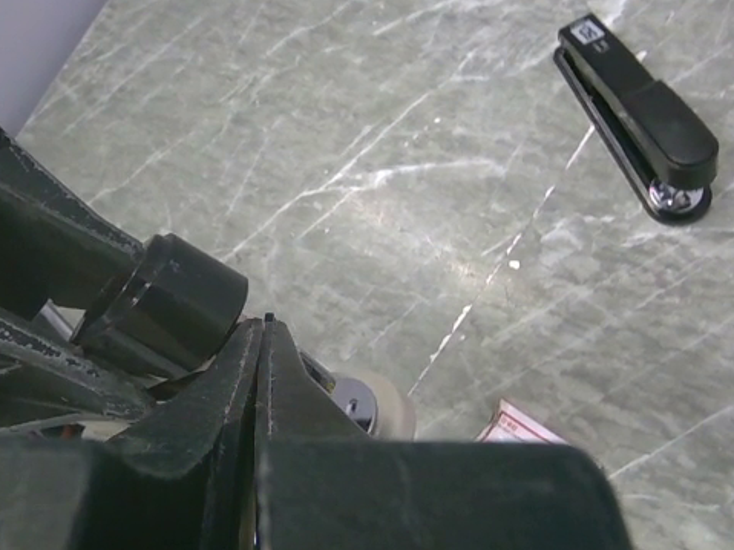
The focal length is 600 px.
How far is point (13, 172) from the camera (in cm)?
16.7
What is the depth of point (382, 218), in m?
0.461
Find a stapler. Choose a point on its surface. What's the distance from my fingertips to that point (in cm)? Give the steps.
Where the fingertips would meet: at (264, 332), depth ~ 14.9 cm
Stapler: at (664, 149), depth ~ 33.1 cm
Forward = object depth - fingertip depth = 33.1 - 14.9 = 18.2 cm
Right of the fingertips ~ 21.5 cm
Down from the fingertips ~ -7.8 cm
Total distance = sqrt(forward**2 + right**2 + down**2) = sqrt(18.2**2 + 21.5**2 + (-7.8)**2) = 29.2 cm
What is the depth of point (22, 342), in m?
0.147
